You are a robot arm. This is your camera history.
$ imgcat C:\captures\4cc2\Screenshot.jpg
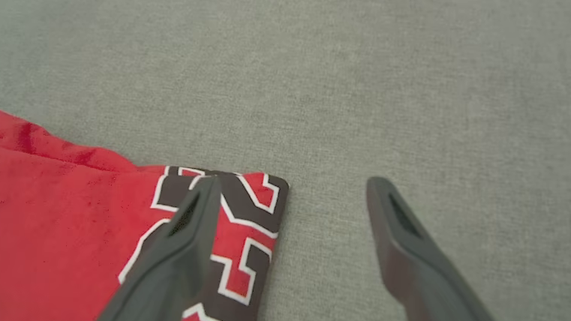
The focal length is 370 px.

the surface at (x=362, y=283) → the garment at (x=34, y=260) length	17.2 cm
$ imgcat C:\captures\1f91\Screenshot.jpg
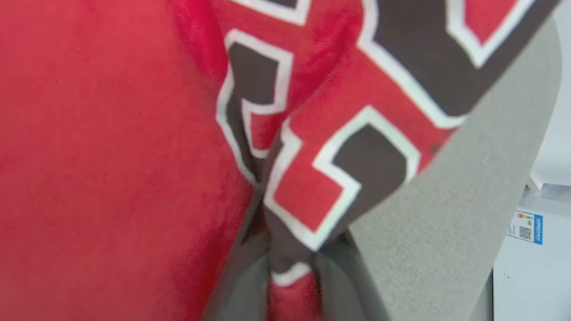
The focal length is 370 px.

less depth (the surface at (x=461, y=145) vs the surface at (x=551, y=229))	the surface at (x=461, y=145)
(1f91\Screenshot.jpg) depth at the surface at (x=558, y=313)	83.4 cm
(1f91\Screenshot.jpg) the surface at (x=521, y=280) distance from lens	90.9 cm
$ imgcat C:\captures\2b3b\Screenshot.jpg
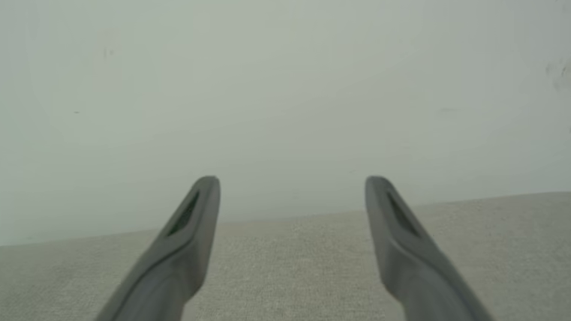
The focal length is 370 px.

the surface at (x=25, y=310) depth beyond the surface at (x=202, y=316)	5.8 cm
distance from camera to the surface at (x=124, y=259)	45.3 cm
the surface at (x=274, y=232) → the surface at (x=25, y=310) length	28.1 cm
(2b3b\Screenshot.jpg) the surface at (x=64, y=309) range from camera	37.2 cm
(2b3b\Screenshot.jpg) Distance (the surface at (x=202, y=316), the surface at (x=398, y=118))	44.1 cm
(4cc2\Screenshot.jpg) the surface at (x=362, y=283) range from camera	19.0 cm
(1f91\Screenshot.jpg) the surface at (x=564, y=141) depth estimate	78.0 cm
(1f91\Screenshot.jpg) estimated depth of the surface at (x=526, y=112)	32.2 cm
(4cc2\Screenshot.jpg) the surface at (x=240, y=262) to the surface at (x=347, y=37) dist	20.2 cm
